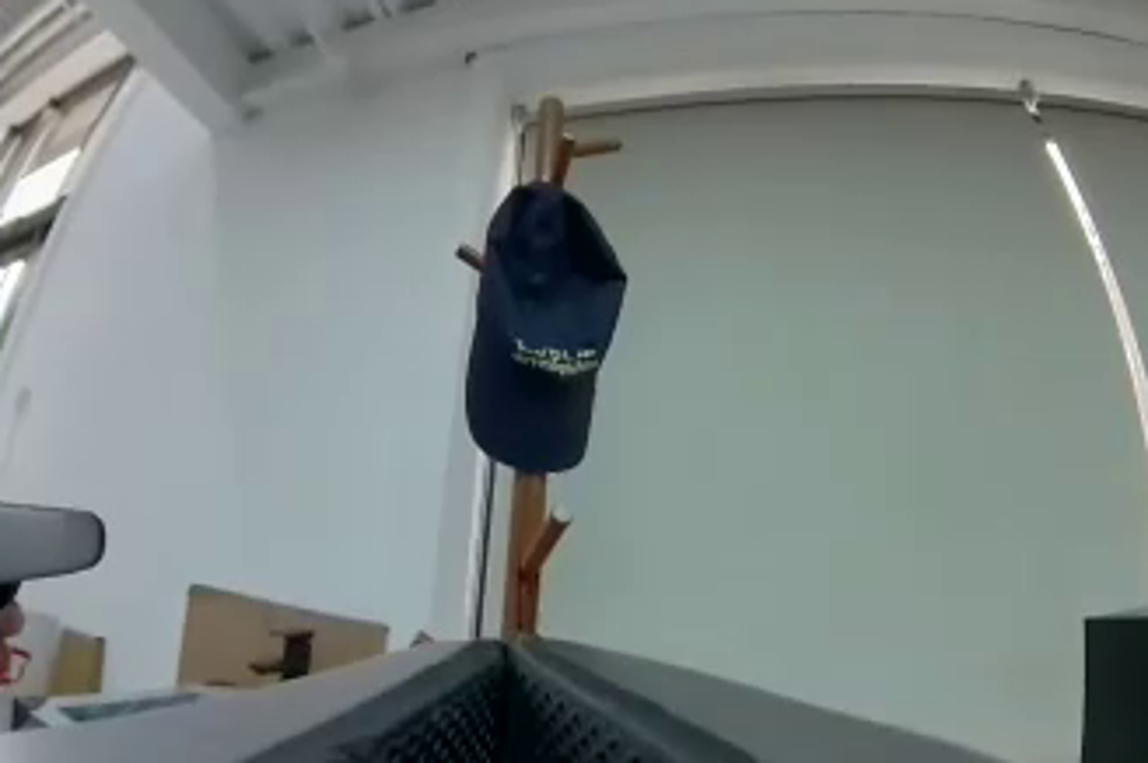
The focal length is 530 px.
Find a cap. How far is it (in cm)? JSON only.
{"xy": [551, 288], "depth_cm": 55.0}
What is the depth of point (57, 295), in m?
2.16
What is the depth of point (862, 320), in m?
1.23
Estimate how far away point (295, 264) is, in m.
1.62
